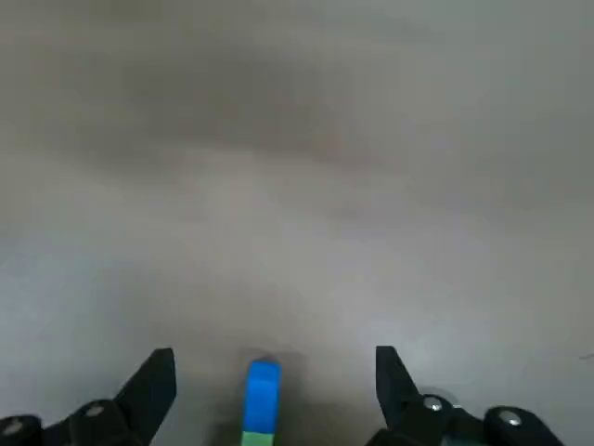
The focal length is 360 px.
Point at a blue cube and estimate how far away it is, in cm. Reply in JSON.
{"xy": [262, 388], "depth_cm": 21.0}
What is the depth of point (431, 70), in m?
0.201
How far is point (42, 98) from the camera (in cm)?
20.1
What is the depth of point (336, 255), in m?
0.223
